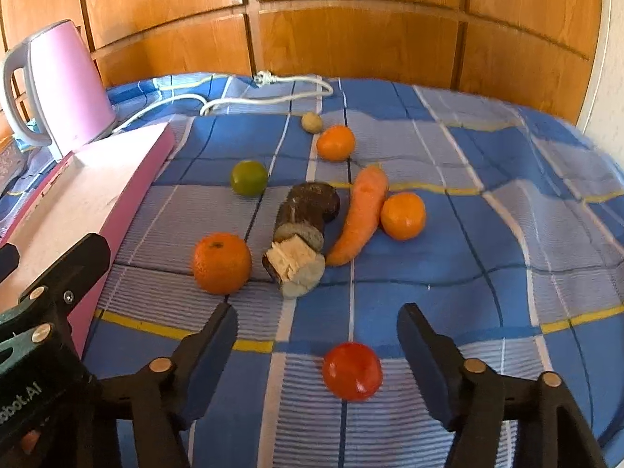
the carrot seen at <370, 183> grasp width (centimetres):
2.4
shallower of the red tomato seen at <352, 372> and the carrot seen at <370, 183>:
red tomato
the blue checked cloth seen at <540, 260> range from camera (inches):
7.1
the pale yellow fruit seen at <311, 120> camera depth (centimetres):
33.4
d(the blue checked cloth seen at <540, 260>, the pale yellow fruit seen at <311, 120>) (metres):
0.288
